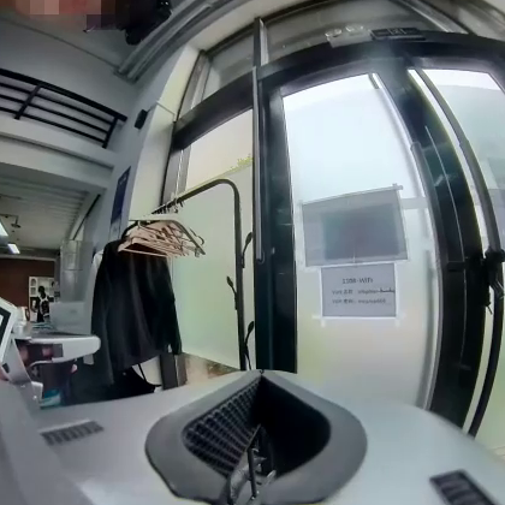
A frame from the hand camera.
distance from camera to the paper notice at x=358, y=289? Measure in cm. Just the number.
67.6
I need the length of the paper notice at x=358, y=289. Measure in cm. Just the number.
29.5
